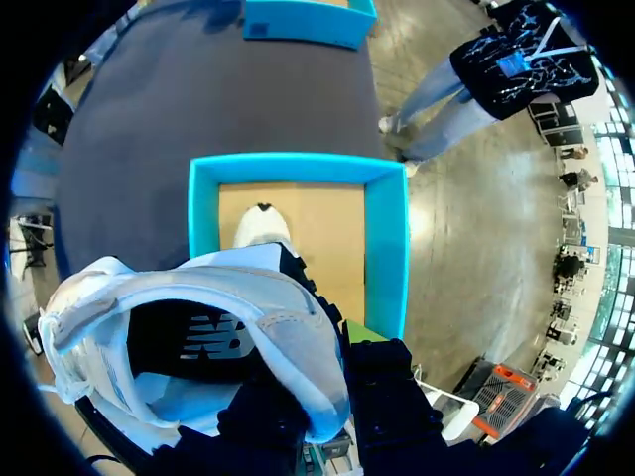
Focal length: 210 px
the spot at pixel (451, 159) or the spot at pixel (493, 194) in front: The spot at pixel (451, 159)
the spot at pixel (424, 181) distance from lens: 1.4 meters
camera-nearest of the spot at pixel (224, 255) and the spot at pixel (407, 312): The spot at pixel (224, 255)
camera-to-spot at pixel (358, 150) distance: 0.4 meters
the spot at pixel (366, 274) range from camera: 0.4 meters
est. distance the spot at pixel (493, 194) to the spot at pixel (358, 150): 2.2 meters
